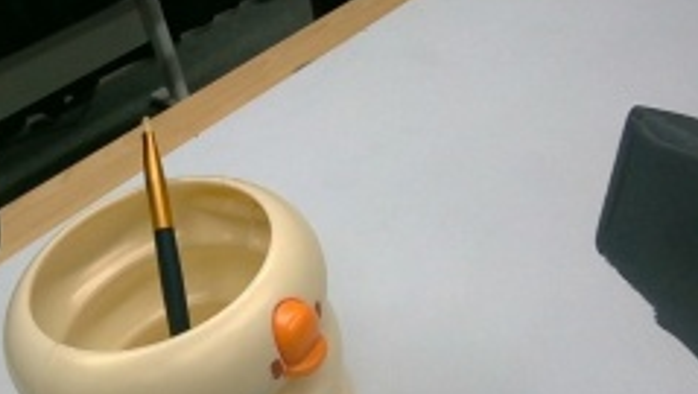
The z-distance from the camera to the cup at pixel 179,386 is 16.3 cm.
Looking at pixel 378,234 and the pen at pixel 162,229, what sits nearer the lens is the pen at pixel 162,229.
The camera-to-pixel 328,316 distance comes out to 21.4 cm.
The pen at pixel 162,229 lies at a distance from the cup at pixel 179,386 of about 5.5 cm.
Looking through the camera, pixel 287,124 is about 45.1 cm away.
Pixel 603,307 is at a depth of 28.4 cm.
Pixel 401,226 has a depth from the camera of 34.5 cm.
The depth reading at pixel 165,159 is 43.8 cm.
